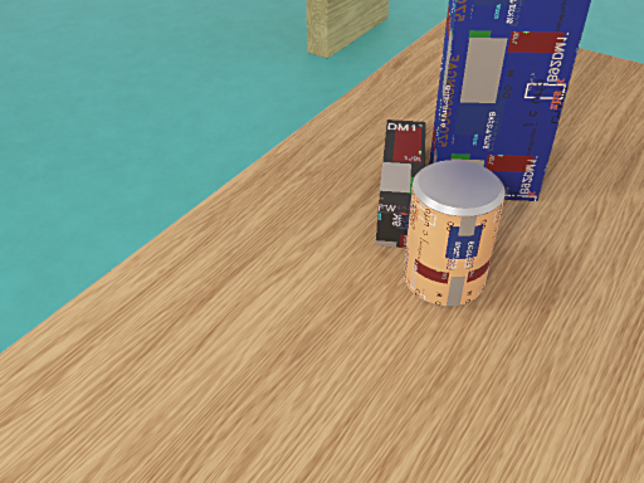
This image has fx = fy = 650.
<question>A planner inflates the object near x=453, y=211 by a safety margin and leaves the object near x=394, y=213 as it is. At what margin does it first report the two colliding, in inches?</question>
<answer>Roughly 0.3 inches</answer>
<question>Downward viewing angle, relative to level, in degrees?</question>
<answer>Roughly 41°</answer>
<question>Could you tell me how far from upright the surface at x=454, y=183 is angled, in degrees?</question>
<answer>Roughly 90°</answer>
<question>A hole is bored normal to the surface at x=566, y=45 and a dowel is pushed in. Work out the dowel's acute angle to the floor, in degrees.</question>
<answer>Roughly 0°</answer>
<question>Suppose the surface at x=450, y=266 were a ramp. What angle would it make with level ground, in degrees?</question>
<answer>Roughly 90°</answer>
